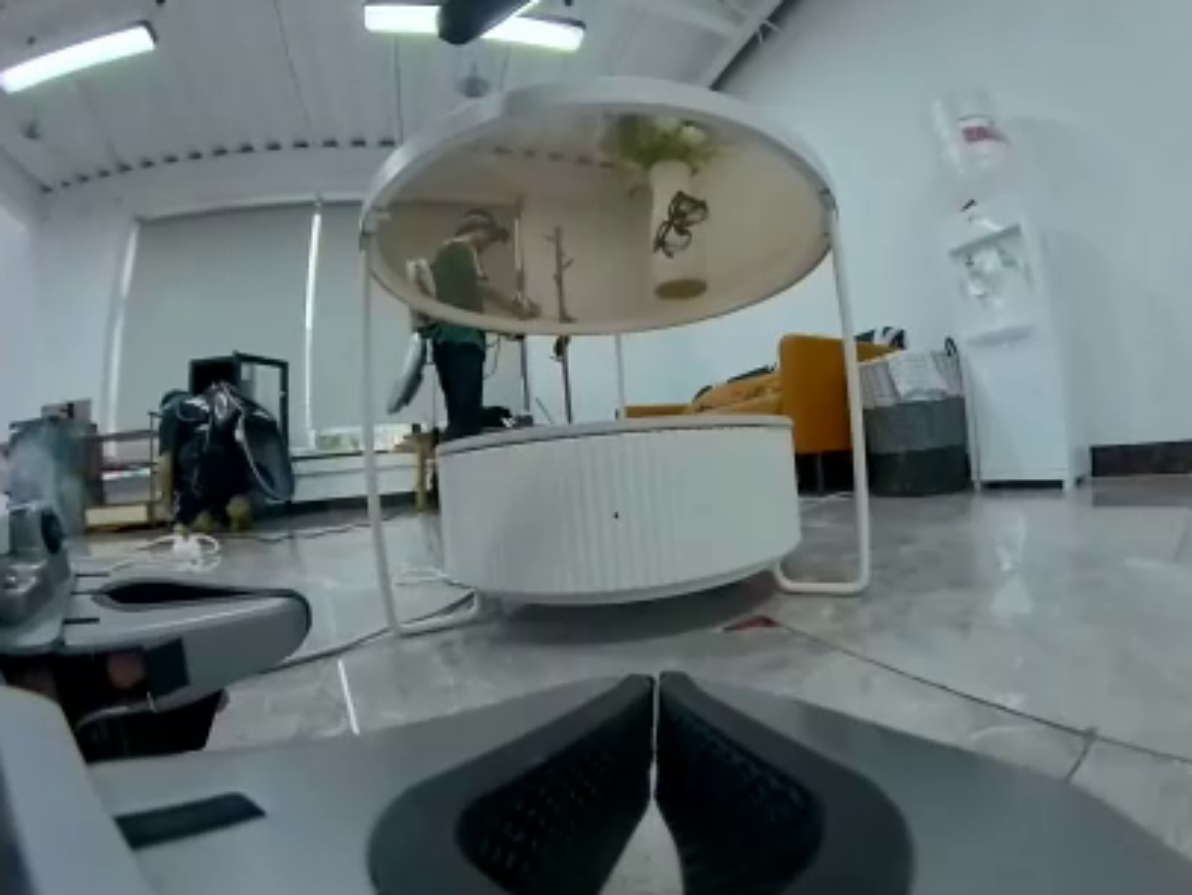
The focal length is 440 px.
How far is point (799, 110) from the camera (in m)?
1.95
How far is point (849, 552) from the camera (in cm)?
64.6
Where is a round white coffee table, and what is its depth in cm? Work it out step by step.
Location: (616, 507)
Edges: (613, 425), (622, 601)
Size in pixels = √((622 − 613)² + (601 − 425)²) = 176 px
Real size ≈ 14.7 cm
Distance = focal length × real size ÷ size in pixels = 440 × 14.7 ÷ 176 = 36.8 cm
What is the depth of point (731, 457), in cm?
39.5
